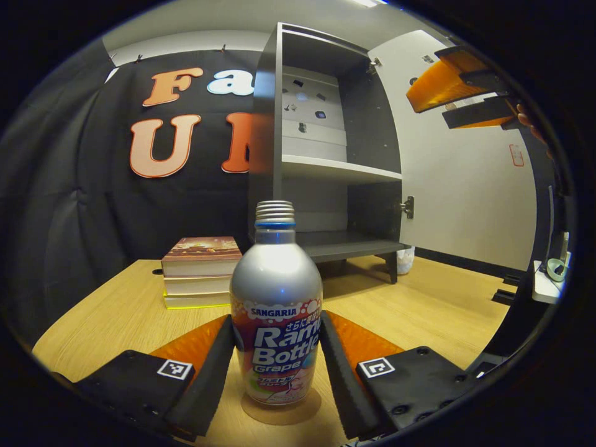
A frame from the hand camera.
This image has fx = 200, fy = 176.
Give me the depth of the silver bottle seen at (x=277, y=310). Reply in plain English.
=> About 0.072m.
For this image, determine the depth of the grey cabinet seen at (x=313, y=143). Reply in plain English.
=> The depth is 0.311m.
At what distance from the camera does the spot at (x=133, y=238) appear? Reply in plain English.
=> Approximately 0.307m.
